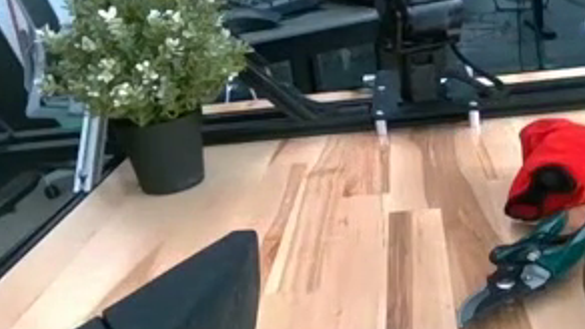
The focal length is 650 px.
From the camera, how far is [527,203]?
0.49 metres

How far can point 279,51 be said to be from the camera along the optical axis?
1.16m

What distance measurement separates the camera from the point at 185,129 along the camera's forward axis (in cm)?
65.4

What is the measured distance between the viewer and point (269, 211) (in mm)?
598

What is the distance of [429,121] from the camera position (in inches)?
29.29

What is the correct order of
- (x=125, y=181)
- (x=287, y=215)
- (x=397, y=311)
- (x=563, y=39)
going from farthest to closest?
(x=563, y=39) > (x=125, y=181) > (x=287, y=215) > (x=397, y=311)

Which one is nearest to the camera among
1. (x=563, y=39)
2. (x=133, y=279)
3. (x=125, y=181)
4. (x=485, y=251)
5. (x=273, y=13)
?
(x=485, y=251)

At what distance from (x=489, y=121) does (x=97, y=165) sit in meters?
0.44

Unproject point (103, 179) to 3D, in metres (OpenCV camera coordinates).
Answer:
(-0.204, 0.016, 0.745)

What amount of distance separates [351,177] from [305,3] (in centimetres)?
73.4

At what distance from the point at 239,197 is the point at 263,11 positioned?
67.5 cm

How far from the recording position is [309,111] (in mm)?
788

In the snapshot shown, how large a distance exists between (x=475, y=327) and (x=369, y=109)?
42.5 centimetres

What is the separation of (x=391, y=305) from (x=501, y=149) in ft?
0.93

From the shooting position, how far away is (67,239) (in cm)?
61.0

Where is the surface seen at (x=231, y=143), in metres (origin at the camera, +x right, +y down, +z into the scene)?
(-0.070, -0.026, 0.789)

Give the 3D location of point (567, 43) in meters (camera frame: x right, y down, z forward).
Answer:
(1.656, -0.728, 3.712)

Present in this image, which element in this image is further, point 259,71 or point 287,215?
point 259,71

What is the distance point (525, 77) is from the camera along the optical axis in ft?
2.77

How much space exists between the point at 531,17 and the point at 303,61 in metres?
3.02

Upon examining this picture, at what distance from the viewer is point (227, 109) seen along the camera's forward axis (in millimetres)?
861

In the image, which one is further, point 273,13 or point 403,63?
point 273,13

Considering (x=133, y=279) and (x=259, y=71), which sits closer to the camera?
(x=133, y=279)
